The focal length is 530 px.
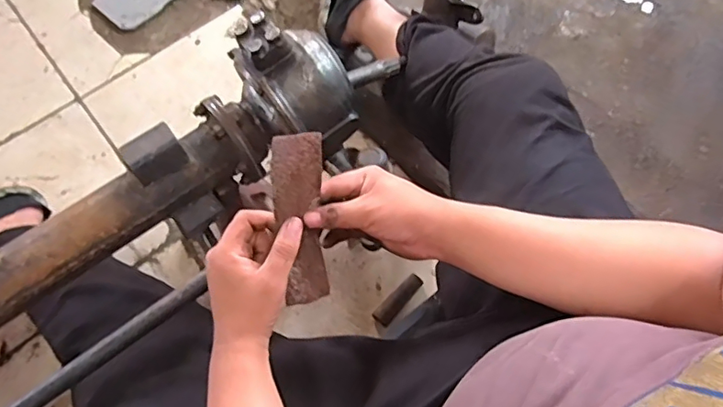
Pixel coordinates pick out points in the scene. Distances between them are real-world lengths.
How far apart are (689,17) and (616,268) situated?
917 mm

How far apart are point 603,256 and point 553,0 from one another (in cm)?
87.4

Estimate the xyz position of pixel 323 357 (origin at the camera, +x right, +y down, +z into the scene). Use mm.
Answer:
(-43, 174, 601)

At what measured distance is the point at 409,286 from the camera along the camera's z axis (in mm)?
898

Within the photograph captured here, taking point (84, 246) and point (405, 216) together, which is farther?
point (84, 246)

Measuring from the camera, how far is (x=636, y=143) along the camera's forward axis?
98.6 centimetres

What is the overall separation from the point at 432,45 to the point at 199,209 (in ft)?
1.46

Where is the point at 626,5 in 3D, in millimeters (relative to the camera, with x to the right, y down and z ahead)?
(563, -420, 1131)

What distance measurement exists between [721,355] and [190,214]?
1.899ft

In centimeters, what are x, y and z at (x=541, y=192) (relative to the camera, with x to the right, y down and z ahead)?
(20.0, -1.3, 59.1)

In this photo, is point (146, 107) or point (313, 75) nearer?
point (313, 75)

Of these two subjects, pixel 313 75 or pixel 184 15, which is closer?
pixel 313 75

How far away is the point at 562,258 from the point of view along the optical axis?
1.509ft

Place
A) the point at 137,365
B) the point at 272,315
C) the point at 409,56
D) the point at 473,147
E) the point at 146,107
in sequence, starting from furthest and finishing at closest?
the point at 146,107
the point at 409,56
the point at 473,147
the point at 137,365
the point at 272,315

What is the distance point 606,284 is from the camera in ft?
1.46

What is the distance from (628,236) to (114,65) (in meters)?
1.03

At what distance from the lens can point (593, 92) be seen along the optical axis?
1044 mm

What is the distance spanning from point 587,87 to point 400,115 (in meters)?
0.42

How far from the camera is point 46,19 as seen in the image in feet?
3.72

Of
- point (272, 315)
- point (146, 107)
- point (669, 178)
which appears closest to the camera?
point (272, 315)

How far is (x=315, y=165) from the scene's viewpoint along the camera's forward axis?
1.605 feet

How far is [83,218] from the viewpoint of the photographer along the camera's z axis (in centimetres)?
61.4

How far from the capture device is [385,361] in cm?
51.9
